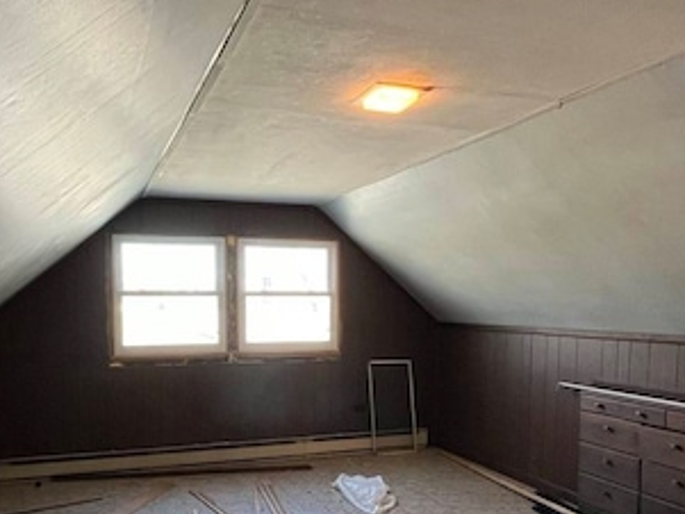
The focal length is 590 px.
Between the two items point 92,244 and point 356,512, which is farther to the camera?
point 92,244

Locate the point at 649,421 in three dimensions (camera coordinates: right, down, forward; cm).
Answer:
(173, 98, 359)

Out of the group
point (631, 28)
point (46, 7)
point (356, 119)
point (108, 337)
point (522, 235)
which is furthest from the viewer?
point (108, 337)

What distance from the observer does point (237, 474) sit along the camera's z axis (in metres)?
4.63

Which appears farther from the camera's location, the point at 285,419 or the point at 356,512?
the point at 285,419

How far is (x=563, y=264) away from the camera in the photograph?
3.88 m

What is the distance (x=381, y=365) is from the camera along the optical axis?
18.6ft

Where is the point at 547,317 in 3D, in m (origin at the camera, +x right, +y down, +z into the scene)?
(1.45, 0.48, 4.58)

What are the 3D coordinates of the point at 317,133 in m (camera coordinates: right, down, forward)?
(-0.16, -0.62, 3.25)

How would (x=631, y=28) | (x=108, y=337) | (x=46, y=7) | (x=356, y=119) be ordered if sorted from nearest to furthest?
(x=46, y=7) < (x=631, y=28) < (x=356, y=119) < (x=108, y=337)

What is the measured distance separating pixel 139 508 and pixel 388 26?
3.34m

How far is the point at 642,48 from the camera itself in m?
2.31

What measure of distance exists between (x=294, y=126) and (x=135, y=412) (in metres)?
2.89

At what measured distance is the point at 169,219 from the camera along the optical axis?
495 cm

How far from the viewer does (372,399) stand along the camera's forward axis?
5.57 metres

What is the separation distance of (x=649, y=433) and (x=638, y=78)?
6.80 ft

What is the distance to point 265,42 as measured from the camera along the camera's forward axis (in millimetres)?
2163

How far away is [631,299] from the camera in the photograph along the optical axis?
3.75 metres

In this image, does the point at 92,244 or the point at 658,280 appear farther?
the point at 92,244

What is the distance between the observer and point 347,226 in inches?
213

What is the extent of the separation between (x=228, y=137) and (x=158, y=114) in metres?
0.81

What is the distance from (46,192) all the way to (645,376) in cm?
360

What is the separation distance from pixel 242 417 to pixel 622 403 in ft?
9.53
